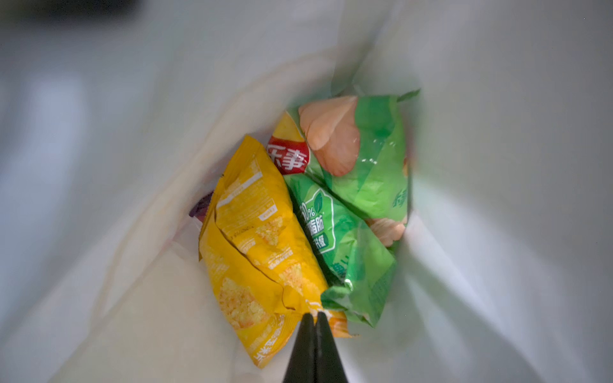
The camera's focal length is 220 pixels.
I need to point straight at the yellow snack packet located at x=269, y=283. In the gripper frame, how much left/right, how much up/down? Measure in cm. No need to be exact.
Go 3 cm left and 4 cm down.
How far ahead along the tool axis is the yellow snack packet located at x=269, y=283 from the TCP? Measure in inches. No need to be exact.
Roughly 2 in ahead of the tips.
